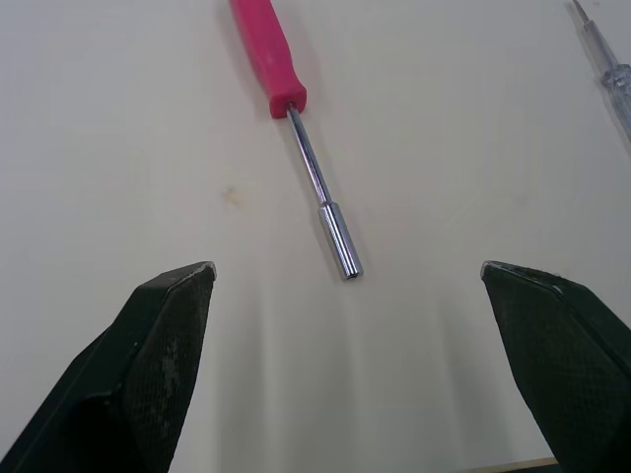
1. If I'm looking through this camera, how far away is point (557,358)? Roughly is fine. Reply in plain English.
The camera is separated from point (557,358) by 7 centimetres.
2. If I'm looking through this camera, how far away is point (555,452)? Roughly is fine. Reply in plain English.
The camera is separated from point (555,452) by 7 centimetres.
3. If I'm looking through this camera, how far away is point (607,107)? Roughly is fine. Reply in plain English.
The camera is separated from point (607,107) by 21 centimetres.
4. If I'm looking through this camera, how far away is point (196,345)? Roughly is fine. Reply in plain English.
The camera is separated from point (196,345) by 9 centimetres.
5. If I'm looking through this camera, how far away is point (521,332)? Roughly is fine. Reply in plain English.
The camera is separated from point (521,332) by 8 centimetres.
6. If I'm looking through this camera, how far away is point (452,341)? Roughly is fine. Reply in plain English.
The camera is separated from point (452,341) by 16 centimetres.
